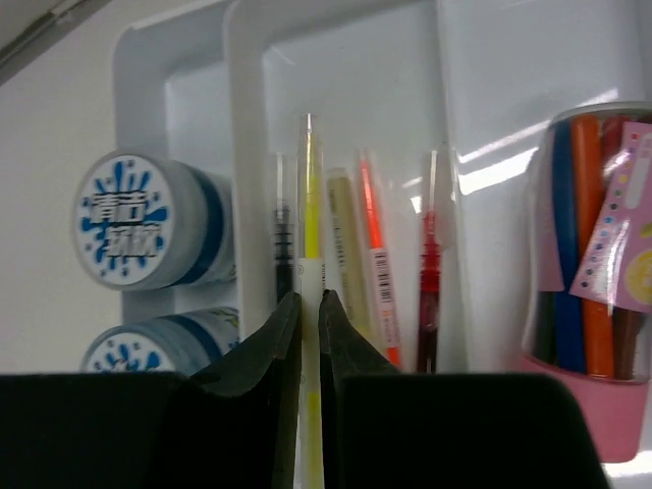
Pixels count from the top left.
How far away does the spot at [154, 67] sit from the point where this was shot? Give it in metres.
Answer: 0.245 metres from the camera.
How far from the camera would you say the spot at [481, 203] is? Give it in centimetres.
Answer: Looks like 18.6 centimetres.
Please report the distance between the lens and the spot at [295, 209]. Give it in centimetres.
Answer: It's 22.1 centimetres away.
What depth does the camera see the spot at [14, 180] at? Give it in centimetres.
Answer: 31.7 centimetres or so.
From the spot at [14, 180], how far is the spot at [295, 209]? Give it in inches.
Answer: About 9.9 inches.
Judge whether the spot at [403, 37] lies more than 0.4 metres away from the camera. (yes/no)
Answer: no
